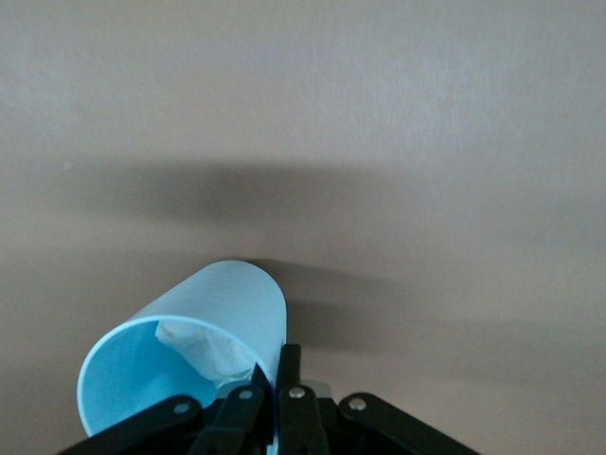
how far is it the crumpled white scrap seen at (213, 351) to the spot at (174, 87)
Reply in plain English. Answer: The distance is about 13.7 centimetres.
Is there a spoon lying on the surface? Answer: No, there is no spoon on the surface.
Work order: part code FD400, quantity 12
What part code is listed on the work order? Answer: FD400
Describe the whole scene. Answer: A light blue cup is at the black gripper near the bottom of the view, with something white and crumpled inside it. Behind it is a plain greyish-beige surface with a faint sheen and blurry shadows.
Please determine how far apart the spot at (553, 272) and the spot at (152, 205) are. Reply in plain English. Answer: My estimate is 21.4 centimetres.
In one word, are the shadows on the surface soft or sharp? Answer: Soft
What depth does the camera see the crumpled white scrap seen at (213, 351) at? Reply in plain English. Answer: The depth is 19.5 centimetres.
